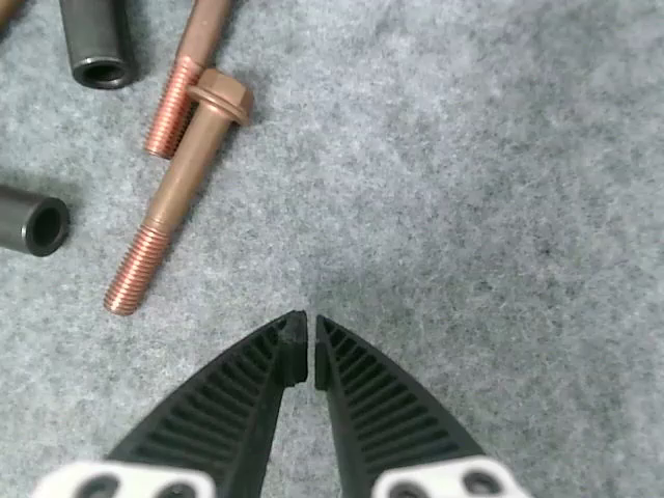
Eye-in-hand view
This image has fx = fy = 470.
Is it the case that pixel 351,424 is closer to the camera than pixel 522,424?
Yes
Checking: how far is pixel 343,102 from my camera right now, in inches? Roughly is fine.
Around 6 inches
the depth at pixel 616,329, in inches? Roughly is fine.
Around 5 inches
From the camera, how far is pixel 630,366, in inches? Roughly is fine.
Around 5 inches
